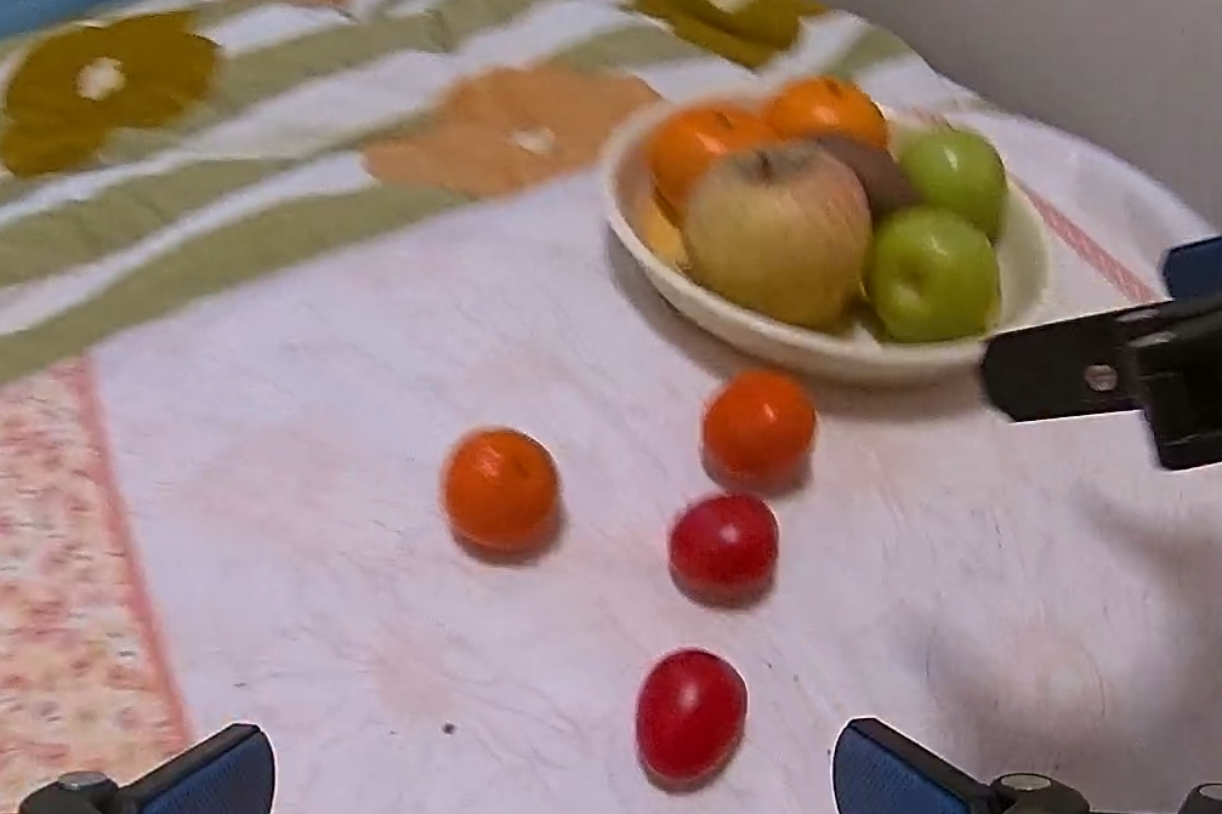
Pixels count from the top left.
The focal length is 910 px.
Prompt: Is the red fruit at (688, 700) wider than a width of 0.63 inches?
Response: yep

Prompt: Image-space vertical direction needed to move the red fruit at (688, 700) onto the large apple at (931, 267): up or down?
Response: up

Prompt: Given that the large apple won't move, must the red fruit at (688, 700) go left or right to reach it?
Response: right

